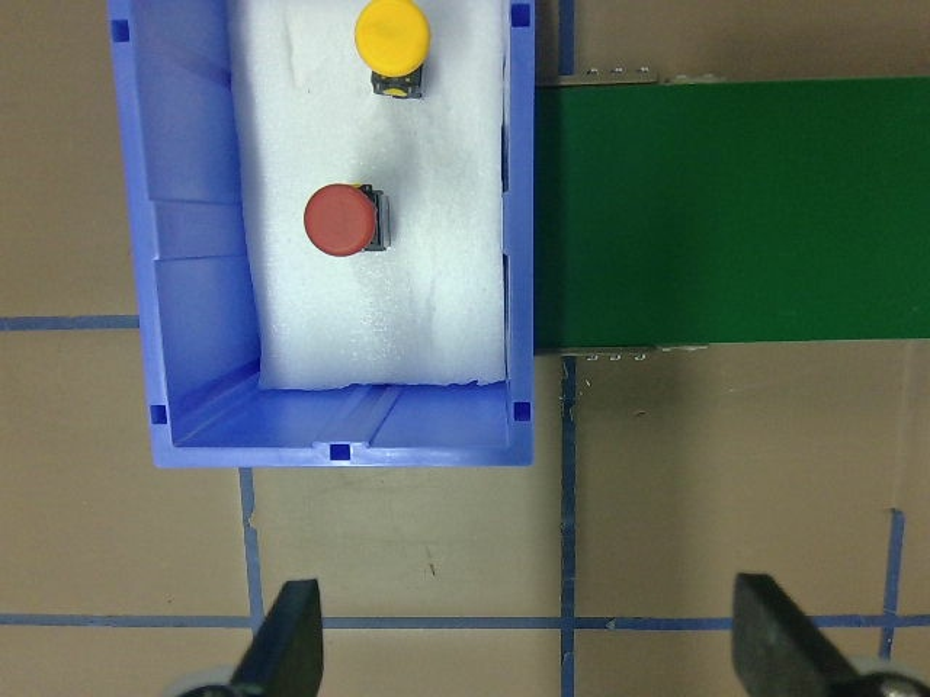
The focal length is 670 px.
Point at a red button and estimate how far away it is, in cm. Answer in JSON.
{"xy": [340, 218], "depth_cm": 35.7}
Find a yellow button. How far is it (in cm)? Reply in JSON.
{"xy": [393, 28], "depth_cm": 34.2}
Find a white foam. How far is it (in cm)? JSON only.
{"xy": [409, 312], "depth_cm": 44.4}
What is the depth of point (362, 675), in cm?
52.8
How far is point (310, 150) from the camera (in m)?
0.428
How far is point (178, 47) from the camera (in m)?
0.363
